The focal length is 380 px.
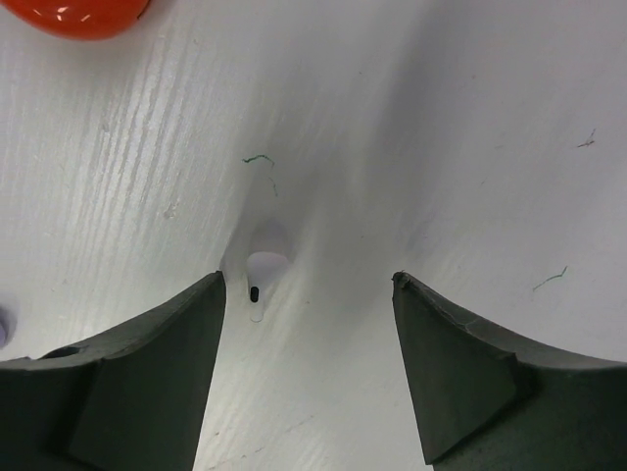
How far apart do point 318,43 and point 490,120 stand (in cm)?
6.8

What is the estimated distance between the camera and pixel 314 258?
155 mm

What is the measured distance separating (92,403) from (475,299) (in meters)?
0.154

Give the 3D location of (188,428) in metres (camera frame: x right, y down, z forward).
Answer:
(-0.034, 0.052, 0.104)

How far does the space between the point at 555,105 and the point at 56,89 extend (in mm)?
174

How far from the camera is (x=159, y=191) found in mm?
139

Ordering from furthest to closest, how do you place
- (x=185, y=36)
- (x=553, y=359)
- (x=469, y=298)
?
(x=469, y=298), (x=185, y=36), (x=553, y=359)

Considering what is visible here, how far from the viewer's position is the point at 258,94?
5.09 inches

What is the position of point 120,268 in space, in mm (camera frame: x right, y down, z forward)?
(-76, 12, 149)

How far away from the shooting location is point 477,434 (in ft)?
0.247

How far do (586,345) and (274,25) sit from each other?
201mm

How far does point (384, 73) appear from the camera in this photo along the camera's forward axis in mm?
130

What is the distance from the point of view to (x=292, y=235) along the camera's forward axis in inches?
5.91

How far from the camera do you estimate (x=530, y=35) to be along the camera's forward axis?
0.129 m

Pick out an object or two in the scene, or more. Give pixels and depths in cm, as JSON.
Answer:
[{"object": "white earbud", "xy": [265, 267], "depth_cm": 15.4}]

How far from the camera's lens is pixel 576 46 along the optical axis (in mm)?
132

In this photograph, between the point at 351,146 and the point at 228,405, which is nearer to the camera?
the point at 351,146

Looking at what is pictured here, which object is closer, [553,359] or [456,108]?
[553,359]
